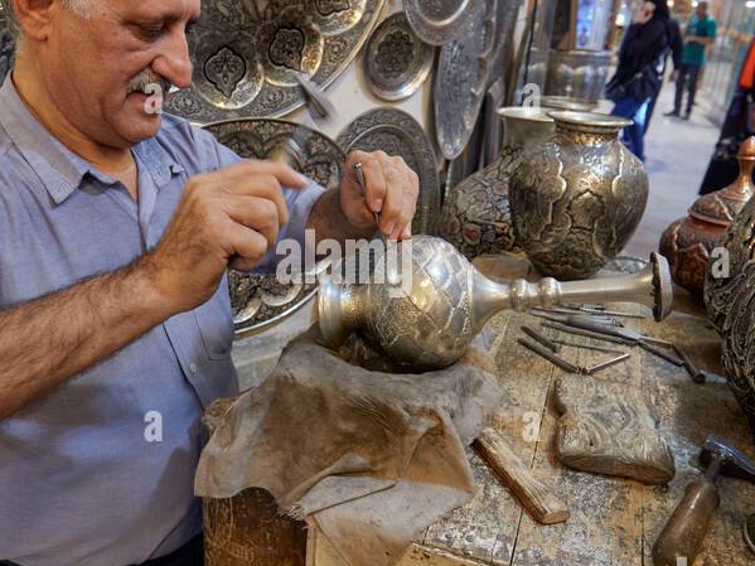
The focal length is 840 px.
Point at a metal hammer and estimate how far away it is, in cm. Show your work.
Position in the image: (702, 503)
Edge pixels: (657, 565), (737, 451)
Size in the image = sqrt((737 - 657)^2 + (565 - 451)^2) = 139 px
Physical size: about 14.1 cm
Depth = focal length * physical size / size in the image = 840 * 14.1 / 139 = 85.2 cm
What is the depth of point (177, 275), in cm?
84.0
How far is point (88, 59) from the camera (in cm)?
94.6
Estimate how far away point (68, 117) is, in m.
1.00
